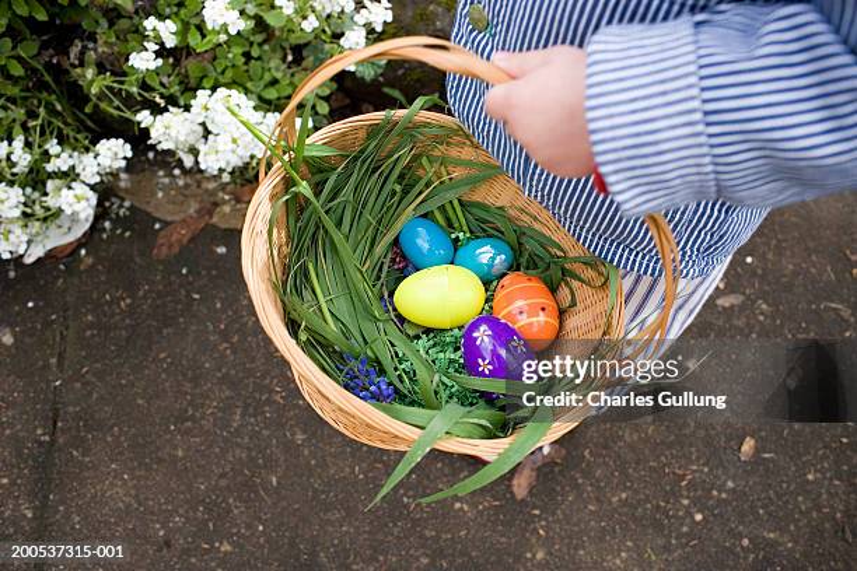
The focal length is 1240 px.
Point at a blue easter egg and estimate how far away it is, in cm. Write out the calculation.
Pixel: (486, 258)
Opposite edges: (455, 255), (514, 261)
Size in pixels = √((514 - 455)² + (261 - 255)²) = 59 px
Real size ≈ 4.1 cm
Distance from the camera = focal length × real size / size in pixels = 1240 × 4.1 / 59 = 86.2 cm
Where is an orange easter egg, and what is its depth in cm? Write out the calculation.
Pixel: (528, 308)
Opposite edges: (506, 276), (552, 342)
Size in pixels = √((552 - 506)² + (342 - 276)²) = 80 px
Real size ≈ 5.4 cm
Distance from the camera = focal length × real size / size in pixels = 1240 × 5.4 / 80 = 83.7 cm
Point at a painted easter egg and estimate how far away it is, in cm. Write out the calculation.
Pixel: (440, 297)
Opposite edges: (394, 301), (483, 293)
Size in pixels = √((483 - 394)² + (301 - 293)²) = 89 px
Real size ≈ 6.1 cm
Distance from the camera = focal length × real size / size in pixels = 1240 × 6.1 / 89 = 85.0 cm
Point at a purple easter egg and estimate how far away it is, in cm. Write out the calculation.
Pixel: (495, 349)
Opposite edges: (465, 329), (523, 370)
Size in pixels = √((523 - 465)² + (370 - 329)²) = 71 px
Real size ≈ 4.6 cm
Distance from the camera = focal length × real size / size in pixels = 1240 × 4.6 / 71 = 80.3 cm
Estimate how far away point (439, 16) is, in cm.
96.6
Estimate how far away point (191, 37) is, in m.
0.912
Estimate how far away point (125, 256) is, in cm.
99.9
